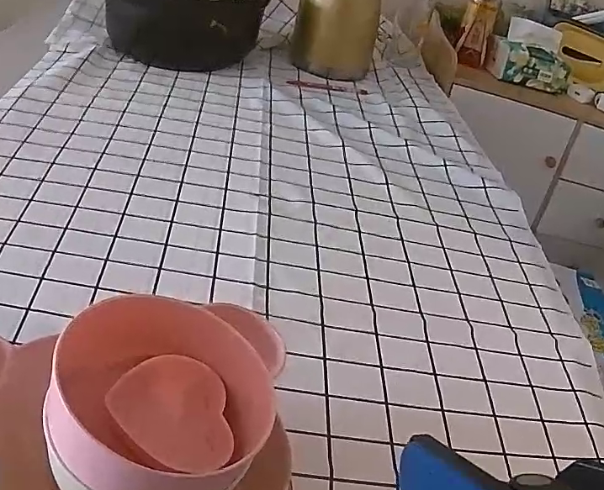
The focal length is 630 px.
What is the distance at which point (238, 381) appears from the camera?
0.336 m

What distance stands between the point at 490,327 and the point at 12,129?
1.891 feet

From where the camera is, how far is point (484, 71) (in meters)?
1.209

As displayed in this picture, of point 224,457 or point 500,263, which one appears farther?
point 500,263

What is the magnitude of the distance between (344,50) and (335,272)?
553 millimetres

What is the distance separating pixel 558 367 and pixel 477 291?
0.379 ft

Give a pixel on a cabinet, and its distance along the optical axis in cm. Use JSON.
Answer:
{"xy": [601, 169], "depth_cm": 124.0}

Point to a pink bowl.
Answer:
[80, 396]

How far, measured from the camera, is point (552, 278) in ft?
2.212

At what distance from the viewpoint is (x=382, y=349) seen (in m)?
0.519

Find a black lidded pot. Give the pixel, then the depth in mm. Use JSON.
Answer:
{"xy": [185, 18], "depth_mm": 864}

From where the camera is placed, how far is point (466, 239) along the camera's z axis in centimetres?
69.9

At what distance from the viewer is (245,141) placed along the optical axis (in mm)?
773

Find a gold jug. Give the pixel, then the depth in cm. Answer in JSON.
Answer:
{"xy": [336, 9], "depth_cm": 98.0}

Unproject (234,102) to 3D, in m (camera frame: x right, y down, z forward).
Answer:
(-0.092, -0.202, 0.870)

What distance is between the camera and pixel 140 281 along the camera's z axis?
0.519m

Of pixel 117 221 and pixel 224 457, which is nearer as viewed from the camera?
pixel 224 457

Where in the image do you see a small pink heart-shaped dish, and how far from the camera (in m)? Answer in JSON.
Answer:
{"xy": [172, 413], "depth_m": 0.314}

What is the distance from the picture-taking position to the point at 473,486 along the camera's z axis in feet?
0.359

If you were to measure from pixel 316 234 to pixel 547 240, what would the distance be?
0.880 metres

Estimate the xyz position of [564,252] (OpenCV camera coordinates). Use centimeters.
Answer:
(60.4, 0.9, 135.3)
